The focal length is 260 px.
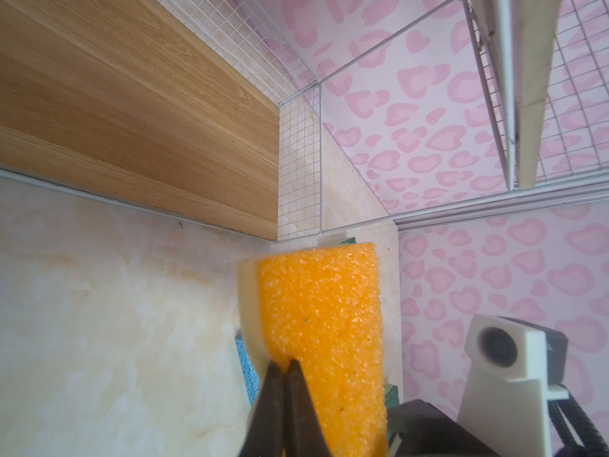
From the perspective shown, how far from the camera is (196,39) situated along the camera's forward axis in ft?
0.875

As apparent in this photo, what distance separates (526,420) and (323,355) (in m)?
0.145

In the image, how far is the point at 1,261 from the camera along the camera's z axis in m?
0.138

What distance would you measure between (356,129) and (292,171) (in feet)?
0.802

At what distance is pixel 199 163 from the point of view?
9.80 inches

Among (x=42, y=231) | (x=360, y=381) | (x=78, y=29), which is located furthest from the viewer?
(x=78, y=29)

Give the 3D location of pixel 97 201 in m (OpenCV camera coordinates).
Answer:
(-0.159, -0.019, 0.183)

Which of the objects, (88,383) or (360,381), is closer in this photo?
(360,381)

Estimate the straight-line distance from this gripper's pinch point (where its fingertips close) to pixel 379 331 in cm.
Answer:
5.4

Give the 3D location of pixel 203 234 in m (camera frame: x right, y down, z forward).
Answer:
(-0.106, 0.006, 0.258)

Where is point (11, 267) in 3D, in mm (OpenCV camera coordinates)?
(-180, 22, 141)

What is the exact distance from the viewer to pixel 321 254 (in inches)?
4.13

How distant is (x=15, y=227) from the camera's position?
14.5 cm

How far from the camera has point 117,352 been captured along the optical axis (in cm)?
18.1

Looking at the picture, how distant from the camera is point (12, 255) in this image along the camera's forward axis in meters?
0.142

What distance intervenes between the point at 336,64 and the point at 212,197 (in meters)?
0.343

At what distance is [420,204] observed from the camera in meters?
0.794

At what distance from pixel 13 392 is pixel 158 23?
29.1 centimetres

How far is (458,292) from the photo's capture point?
74.7 centimetres

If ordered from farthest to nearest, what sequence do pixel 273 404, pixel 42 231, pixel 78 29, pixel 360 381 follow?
pixel 78 29 → pixel 42 231 → pixel 360 381 → pixel 273 404

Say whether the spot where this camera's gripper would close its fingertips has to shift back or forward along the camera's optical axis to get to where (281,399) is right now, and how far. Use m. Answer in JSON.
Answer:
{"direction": "back", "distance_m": 0.020}

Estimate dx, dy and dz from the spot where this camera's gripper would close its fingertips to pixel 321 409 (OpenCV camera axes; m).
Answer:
(0.015, 0.014, 0.006)

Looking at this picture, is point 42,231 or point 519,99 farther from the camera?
point 42,231

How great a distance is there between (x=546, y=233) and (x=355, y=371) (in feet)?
2.694

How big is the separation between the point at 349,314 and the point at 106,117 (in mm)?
219

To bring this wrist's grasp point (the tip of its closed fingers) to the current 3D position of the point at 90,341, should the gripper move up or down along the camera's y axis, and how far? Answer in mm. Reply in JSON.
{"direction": "down", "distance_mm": 24}

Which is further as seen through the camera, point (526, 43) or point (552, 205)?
point (552, 205)
